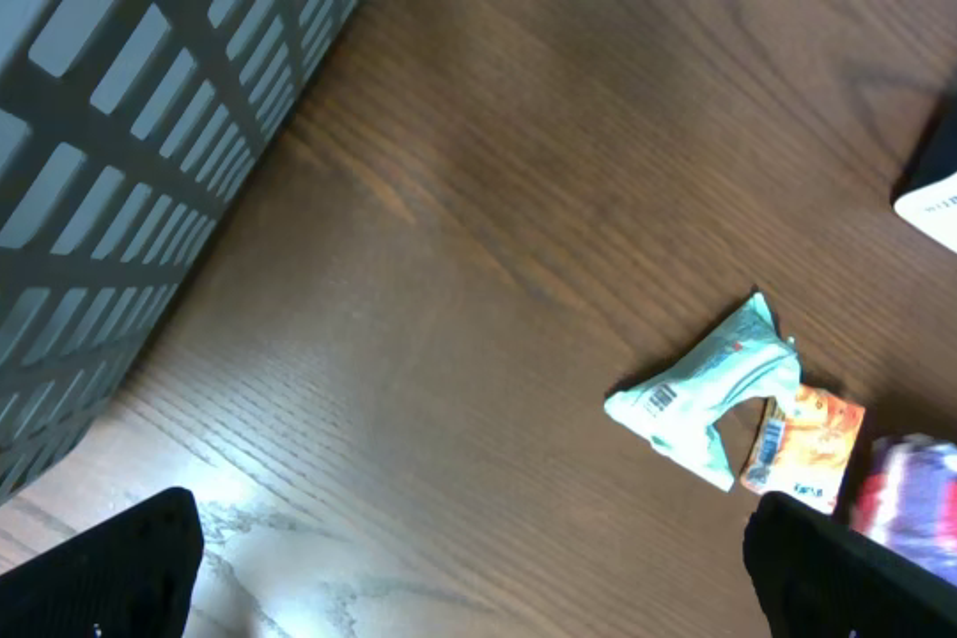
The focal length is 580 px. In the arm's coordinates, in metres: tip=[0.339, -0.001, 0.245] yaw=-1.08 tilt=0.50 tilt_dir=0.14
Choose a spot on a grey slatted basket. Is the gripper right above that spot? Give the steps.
Grey slatted basket: pixel (38, 312)
Going straight down, the gripper lands at: (387, 379)
Gap right in the picture ≈ -0.108 m
Gap up in the picture ≈ 0.035 m
Picture right, in the arm's axes = (cos(yaw), sin(yaw)) = (cos(-1.08), sin(-1.08)) = (0.471, -0.882)
Picture up, in the arm's axes = (-sin(yaw), cos(yaw)) = (0.882, 0.471)
Move = gap right × picture right + gap up × picture up = -0.108 × (0.471, -0.882) + 0.035 × (0.882, 0.471) = (-0.020, 0.112) m
Goal = tip + move = (0.339, -0.001) + (-0.020, 0.112) = (0.319, 0.111) m
Length of the move = √((-0.020)² + 0.112²) = 0.114 m
Lined up (within 0.02 m)? 0.114 ≥ 0.02, so no
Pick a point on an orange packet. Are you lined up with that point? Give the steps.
Orange packet: pixel (807, 440)
Going straight down, the gripper lands at: (387, 379)
Gap right in the picture ≈ 0.261 m
Gap up in the picture ≈ -0.036 m
Picture right, in the arm's axes = (cos(yaw), sin(yaw)) = (cos(-1.08), sin(-1.08)) = (0.471, -0.882)
Picture up, in the arm's axes = (-sin(yaw), cos(yaw)) = (0.882, 0.471)
Move = gap right × picture right + gap up × picture up = 0.261 × (0.471, -0.882) + (-0.036) × (0.882, 0.471) = (0.091, -0.247) m
Goal = tip + move = (0.339, -0.001) + (0.091, -0.247) = (0.430, -0.248) m
Length of the move = √(0.091² + (-0.247)²) = 0.263 m
Lined up (within 0.02 m)? 0.263 ≥ 0.02, so no
